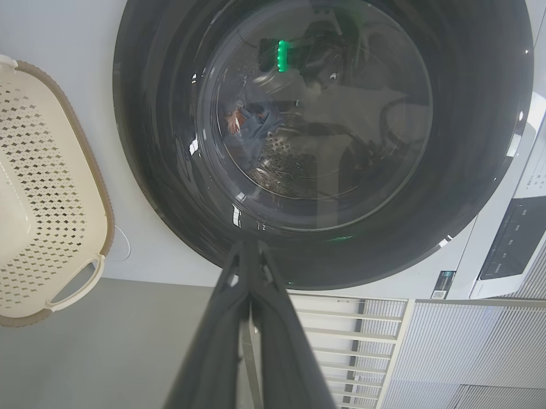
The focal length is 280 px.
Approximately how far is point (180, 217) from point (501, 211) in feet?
1.385

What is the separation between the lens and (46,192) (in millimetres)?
399

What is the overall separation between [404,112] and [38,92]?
442 millimetres

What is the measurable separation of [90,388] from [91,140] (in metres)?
0.492

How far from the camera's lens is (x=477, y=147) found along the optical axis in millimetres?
289

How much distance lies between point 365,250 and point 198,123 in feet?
0.914

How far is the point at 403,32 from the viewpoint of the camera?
27.4 centimetres

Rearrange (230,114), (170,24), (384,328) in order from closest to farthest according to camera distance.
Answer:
(170,24)
(230,114)
(384,328)

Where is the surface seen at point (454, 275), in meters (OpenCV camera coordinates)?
(0.270, 0.106, 0.421)

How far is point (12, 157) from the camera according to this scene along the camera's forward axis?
37.0 cm

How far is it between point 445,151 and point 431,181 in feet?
0.124

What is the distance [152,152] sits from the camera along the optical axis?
0.339 metres

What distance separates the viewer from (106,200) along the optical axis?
1.351 ft

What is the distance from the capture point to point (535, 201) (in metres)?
0.358

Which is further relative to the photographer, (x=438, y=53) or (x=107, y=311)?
(x=107, y=311)

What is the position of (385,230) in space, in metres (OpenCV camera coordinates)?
(0.148, 0.035, 0.372)

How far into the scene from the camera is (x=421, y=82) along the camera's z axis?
294mm

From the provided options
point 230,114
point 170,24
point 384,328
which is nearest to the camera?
point 170,24

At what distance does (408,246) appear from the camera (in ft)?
1.191

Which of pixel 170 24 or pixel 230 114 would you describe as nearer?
pixel 170 24

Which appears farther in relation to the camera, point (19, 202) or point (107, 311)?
point (107, 311)

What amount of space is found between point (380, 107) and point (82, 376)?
0.683 meters

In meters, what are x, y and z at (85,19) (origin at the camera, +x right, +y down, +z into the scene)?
(-0.222, -0.219, 0.299)
